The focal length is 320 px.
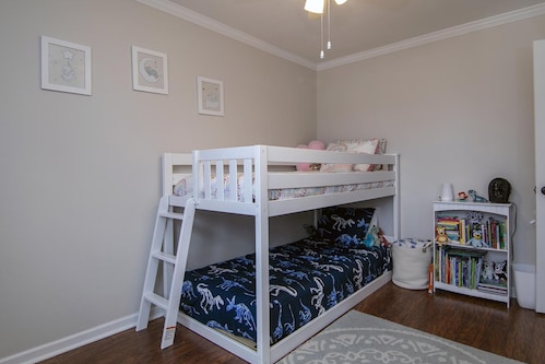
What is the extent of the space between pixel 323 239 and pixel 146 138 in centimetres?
210

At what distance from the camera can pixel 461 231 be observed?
8.96 feet

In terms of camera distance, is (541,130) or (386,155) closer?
(541,130)

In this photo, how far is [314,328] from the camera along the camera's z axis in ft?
7.14

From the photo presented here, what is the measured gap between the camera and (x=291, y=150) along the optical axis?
194 centimetres

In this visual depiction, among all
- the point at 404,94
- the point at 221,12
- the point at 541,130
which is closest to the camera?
the point at 541,130

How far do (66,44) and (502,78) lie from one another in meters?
3.37

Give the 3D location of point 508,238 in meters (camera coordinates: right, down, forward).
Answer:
(1.91, 0.46, 2.47)

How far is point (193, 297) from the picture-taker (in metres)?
2.32

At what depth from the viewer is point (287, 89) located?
3649mm

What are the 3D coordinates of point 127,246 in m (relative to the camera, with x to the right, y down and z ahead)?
(-1.03, 0.45, 2.40)

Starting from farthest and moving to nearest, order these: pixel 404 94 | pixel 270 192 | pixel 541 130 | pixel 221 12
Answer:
1. pixel 404 94
2. pixel 221 12
3. pixel 541 130
4. pixel 270 192

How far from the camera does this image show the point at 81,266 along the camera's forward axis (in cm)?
220

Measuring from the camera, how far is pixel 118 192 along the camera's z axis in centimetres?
235

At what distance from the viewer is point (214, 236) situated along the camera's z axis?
9.47 feet

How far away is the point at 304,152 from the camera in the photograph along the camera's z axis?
6.79 feet

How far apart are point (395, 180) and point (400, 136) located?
0.49m

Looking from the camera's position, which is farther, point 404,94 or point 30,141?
point 404,94

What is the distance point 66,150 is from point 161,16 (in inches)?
48.7

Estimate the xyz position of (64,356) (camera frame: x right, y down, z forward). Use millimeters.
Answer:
(-1248, 1056, 2094)

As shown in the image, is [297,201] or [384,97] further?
[384,97]

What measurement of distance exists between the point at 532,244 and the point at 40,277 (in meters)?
3.62

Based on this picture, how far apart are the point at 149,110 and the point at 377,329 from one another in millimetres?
2281
